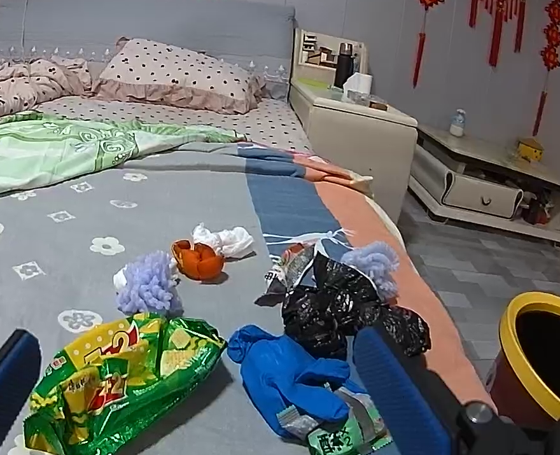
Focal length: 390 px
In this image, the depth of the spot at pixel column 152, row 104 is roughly 5.5 ft.
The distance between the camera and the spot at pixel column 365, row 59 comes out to 7.2 ft.
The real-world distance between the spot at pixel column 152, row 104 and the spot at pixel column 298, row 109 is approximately 2.2 ft.
